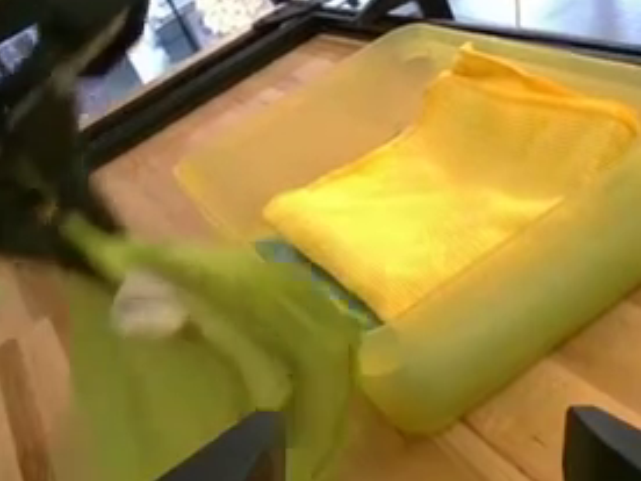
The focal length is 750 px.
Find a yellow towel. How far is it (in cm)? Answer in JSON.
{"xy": [442, 180], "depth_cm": 40.1}
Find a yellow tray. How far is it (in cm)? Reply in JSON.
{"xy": [581, 275], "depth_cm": 29.9}
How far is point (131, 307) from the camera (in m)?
0.279
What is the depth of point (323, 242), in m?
0.375
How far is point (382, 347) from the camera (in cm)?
26.3
